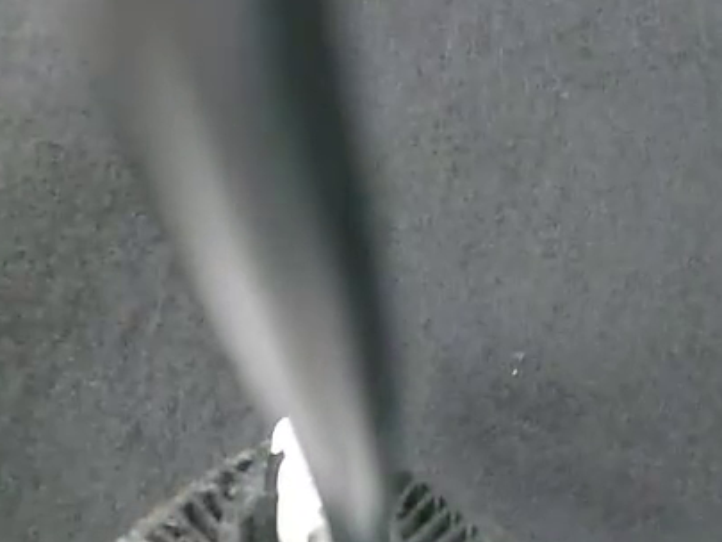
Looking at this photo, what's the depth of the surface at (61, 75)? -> 0.187 metres.
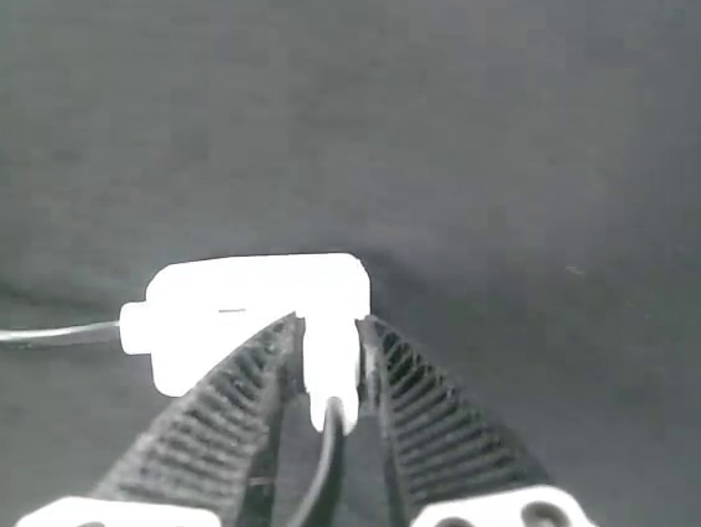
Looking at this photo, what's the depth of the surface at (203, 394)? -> 0.097 metres.
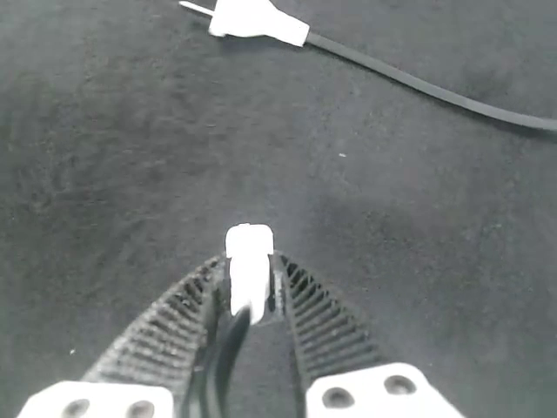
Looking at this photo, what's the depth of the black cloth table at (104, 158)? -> 0.173 metres.
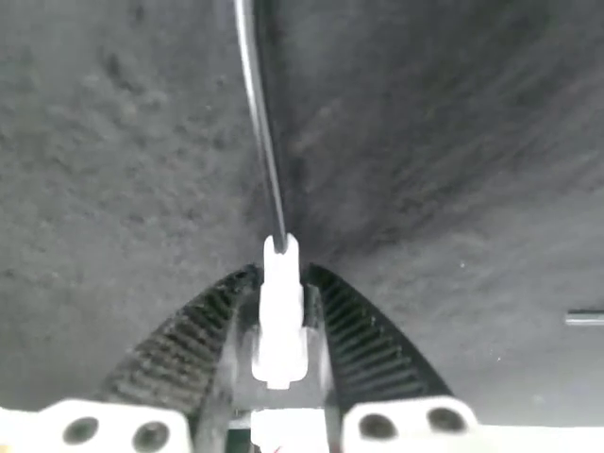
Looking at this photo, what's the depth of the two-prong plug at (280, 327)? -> 0.116 metres.
